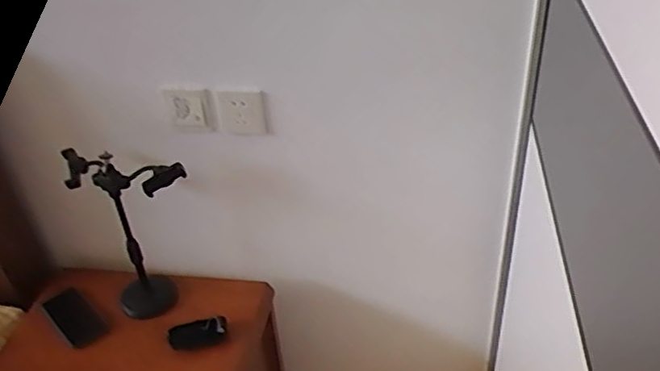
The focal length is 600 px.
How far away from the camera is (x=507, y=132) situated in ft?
3.523

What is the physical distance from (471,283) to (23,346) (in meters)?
0.885

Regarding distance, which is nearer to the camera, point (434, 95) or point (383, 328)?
point (434, 95)

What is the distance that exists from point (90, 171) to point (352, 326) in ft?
2.112

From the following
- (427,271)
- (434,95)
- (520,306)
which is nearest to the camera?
(434,95)

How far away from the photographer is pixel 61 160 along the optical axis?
1.020 m

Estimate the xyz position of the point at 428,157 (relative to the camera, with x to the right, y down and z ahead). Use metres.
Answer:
(0.183, -0.052, 1.113)

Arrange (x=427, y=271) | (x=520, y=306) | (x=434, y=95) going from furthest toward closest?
(x=427, y=271)
(x=520, y=306)
(x=434, y=95)

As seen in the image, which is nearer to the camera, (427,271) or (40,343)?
(40,343)

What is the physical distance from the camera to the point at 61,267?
1179 millimetres

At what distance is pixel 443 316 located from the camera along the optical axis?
1.313 m

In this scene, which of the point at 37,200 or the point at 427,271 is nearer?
the point at 37,200

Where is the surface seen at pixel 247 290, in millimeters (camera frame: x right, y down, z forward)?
(-161, 204, 1166)

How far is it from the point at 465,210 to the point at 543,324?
25.8 centimetres

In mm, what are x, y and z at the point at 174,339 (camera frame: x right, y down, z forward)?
(-277, 274, 1069)

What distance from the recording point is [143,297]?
3.768 ft

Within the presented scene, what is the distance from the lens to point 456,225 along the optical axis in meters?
1.213

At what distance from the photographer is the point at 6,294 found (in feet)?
3.806

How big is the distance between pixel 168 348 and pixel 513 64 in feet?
2.516

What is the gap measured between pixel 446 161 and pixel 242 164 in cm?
37.9

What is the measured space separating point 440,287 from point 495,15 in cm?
61.3

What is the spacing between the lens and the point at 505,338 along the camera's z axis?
1182 millimetres

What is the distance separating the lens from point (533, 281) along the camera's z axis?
1.107m
